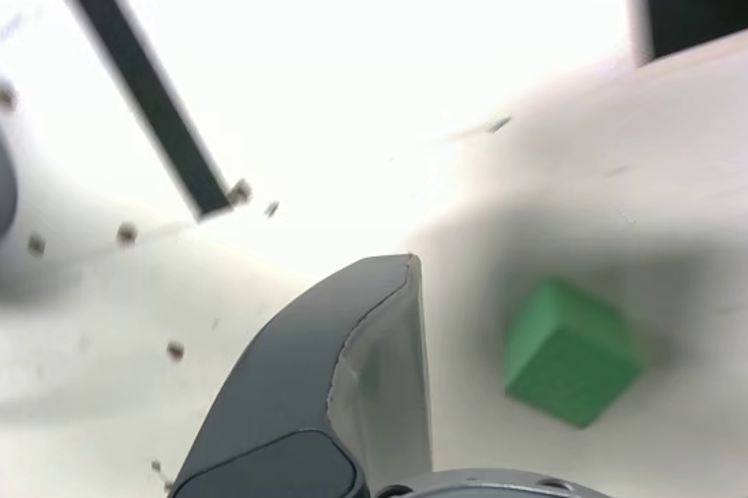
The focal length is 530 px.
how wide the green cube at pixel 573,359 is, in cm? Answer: 5.5 cm wide.
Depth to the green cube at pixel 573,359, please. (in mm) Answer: Its depth is about 199 mm.
